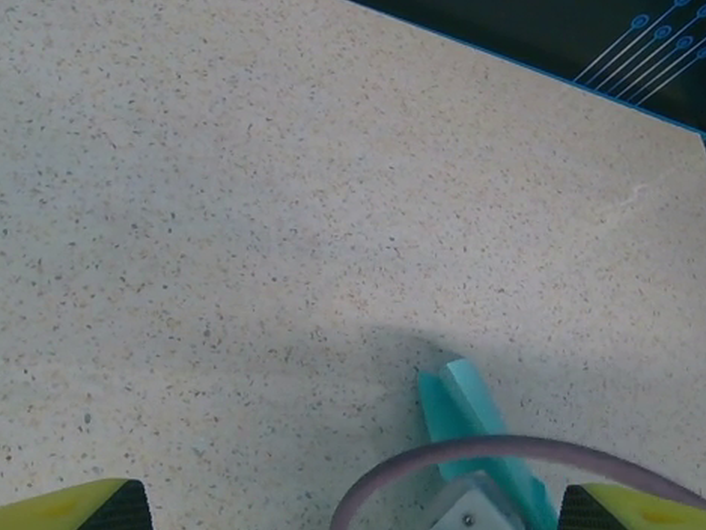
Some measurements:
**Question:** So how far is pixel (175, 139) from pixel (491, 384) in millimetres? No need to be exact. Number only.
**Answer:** 298

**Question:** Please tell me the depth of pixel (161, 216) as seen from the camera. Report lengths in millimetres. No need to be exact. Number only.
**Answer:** 389

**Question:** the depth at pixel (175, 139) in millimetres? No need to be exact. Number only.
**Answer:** 419

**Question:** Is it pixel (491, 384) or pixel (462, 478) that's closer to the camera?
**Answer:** pixel (462, 478)

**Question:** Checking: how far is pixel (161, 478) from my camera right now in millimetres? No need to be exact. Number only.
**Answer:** 319

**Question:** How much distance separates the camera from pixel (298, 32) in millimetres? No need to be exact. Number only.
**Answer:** 524

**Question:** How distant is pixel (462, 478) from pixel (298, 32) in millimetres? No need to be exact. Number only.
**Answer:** 401

